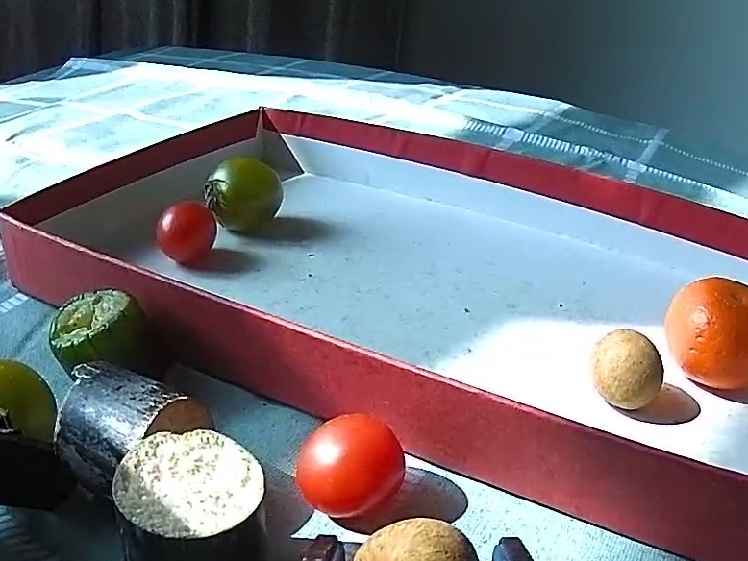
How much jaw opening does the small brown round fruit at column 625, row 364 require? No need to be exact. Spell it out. Two centimetres.
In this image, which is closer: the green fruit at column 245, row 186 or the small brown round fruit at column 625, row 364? The small brown round fruit.
